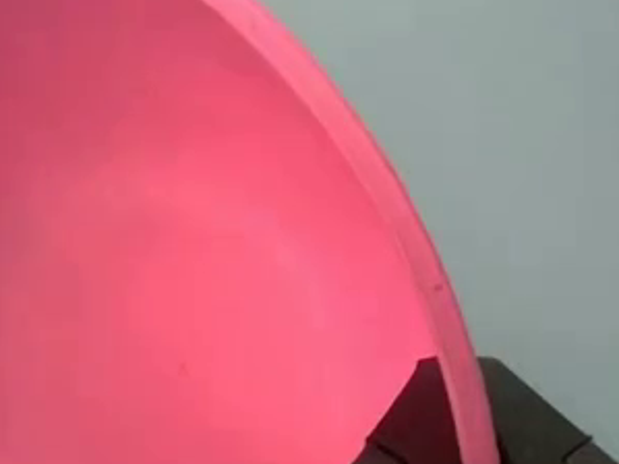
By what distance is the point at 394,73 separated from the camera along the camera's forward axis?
0.29 m

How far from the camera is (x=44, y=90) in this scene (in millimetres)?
136

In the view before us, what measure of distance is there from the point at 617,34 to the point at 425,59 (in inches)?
3.03

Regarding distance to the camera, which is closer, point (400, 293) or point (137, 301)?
point (400, 293)

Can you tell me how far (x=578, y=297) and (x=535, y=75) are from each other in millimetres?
91

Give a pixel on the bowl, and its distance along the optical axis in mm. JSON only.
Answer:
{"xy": [212, 313], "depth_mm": 136}

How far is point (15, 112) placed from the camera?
14.0 cm

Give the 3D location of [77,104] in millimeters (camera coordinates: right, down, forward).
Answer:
(-44, -24, 136)

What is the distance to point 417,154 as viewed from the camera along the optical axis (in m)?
0.27

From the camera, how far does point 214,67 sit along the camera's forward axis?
0.12 metres

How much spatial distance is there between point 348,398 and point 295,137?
4.7 cm

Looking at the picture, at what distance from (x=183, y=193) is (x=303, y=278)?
30 mm

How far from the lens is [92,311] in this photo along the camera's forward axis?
0.15 m

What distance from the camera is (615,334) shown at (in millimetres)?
210

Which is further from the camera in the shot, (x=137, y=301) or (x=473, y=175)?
(x=473, y=175)

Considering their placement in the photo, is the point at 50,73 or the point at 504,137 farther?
the point at 504,137

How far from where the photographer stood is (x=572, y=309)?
8.65 inches

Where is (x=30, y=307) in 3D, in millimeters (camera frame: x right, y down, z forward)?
(-60, 17, 151)
